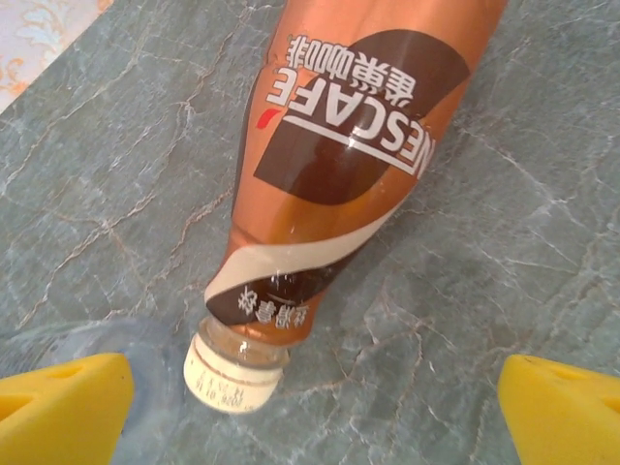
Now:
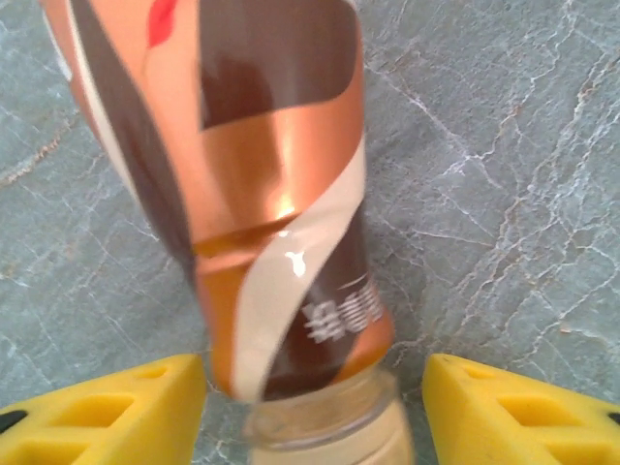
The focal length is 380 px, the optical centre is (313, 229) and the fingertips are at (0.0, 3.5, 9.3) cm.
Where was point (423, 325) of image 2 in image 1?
[517, 334]
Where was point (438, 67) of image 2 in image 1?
[526, 130]
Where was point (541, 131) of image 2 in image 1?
[618, 179]
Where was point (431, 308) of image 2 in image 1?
[523, 321]
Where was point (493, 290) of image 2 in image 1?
[578, 308]
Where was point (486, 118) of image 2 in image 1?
[569, 170]
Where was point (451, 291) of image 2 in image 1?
[541, 308]
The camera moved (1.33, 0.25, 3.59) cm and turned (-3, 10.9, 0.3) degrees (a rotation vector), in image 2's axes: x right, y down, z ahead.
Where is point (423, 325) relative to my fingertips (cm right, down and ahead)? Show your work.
Same point in image 1: (517, 334)
Lens distortion: small
Without the rotation = (517, 334) rotated by (3, -10.9, -0.3) degrees = (430, 305)
Parallax in y = 305 - 325 = -20 px
Pixels from centre = 305 - 229 = 76 px
Depth = (focal length × move down - pixels from centre × move ahead) / parallax = (380 × 0.25 - 76 × 3.59) / (-20) = (95 - 272.84) / (-20) = -177.84 / (-20) = 8.9 cm
Right of the camera = (x - centre x) × depth / focal length = (423 - 313) × 8.9 / 380 = 2.6 cm
Down from the camera = (y - centre y) × depth / focal length = (325 - 229) × 8.9 / 380 = 2.2 cm
From the fingertips = (right, down, depth) - fingertips = (2.6, 2.2, 8.9) - (0.0, 3.5, 9.3) = (2.6, -1.3, -0.4) cm
Would the fingertips close on that exact spot? maybe
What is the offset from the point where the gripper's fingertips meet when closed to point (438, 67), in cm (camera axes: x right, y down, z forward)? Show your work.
Same point in image 1: (526, 130)
Lens distortion: small
Without the rotation = (526, 130) rotated by (3, -10.9, -0.3) degrees = (441, 117)
Parallax in y = 117 - 67 = 50 px
Pixels from centre = 117 - 229 = -112 px
Depth = (focal length × move down - pixels from centre × move ahead) / parallax = (380 × 0.25 - (-112) × 3.59) / 50 = (95 - (-402.08)) / 50 = 497.08 / 50 = 9.9 cm
Right of the camera = (x - centre x) × depth / focal length = (438 - 313) × 9.9 / 380 = 3.3 cm
Down from the camera = (y - centre y) × depth / focal length = (67 - 229) × 9.9 / 380 = -4.2 cm
From the fingertips = (right, down, depth) - fingertips = (3.3, -4.2, 9.9) - (0.0, 3.5, 9.3) = (3.3, -7.7, 0.6) cm
Would the fingertips close on that exact spot? no
